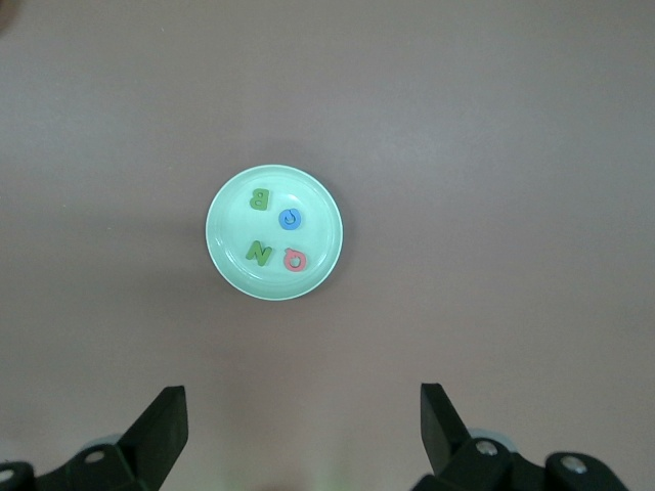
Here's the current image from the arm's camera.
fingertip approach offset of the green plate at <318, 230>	17.2 inches
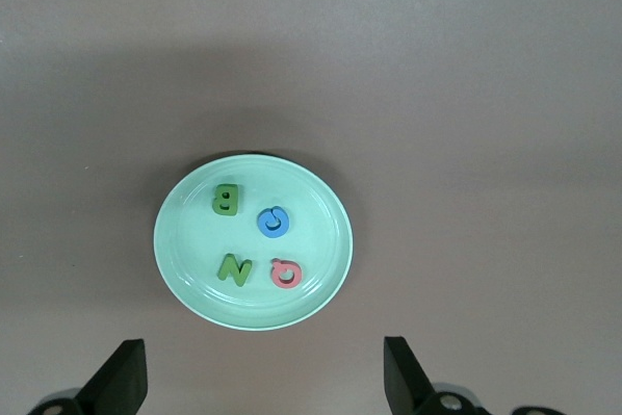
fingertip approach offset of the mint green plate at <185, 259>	10.2 inches
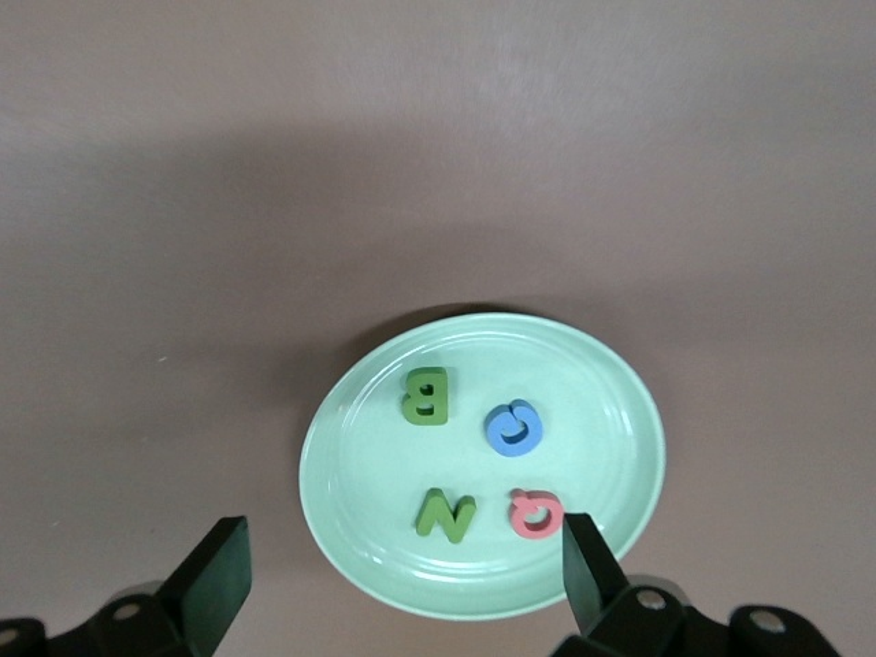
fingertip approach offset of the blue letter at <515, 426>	5.1 inches
